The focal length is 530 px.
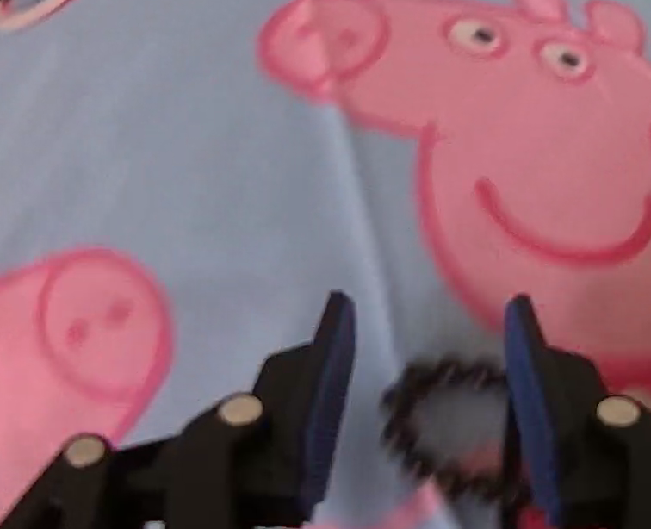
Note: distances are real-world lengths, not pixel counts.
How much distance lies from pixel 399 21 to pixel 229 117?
3.81 inches

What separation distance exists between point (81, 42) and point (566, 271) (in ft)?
0.75

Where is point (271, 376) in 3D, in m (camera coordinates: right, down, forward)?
(-0.010, 0.020, 0.094)

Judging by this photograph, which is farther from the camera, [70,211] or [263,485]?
[70,211]

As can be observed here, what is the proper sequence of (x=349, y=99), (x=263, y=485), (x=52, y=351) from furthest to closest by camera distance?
(x=349, y=99) > (x=52, y=351) > (x=263, y=485)

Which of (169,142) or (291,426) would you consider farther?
(169,142)

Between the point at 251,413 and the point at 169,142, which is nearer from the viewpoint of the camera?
the point at 251,413

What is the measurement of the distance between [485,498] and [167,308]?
105mm

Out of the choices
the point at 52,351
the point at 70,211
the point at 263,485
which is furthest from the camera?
the point at 70,211

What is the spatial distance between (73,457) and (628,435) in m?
0.09

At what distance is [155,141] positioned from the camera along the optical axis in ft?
0.61

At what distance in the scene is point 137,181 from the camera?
0.583 ft

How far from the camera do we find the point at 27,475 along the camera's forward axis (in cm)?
12.9

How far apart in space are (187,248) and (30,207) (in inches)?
2.56

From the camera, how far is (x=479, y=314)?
159 mm

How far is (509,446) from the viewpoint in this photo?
0.14 meters

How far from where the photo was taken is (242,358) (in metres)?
0.15

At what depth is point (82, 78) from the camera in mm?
202

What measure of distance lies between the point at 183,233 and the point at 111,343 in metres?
0.04

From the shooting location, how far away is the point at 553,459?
2.78 inches

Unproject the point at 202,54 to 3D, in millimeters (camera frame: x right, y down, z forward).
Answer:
(-55, -87, 211)

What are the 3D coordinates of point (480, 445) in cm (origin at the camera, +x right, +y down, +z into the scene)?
(4.1, 5.2, 13.9)

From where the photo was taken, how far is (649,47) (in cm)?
23.4
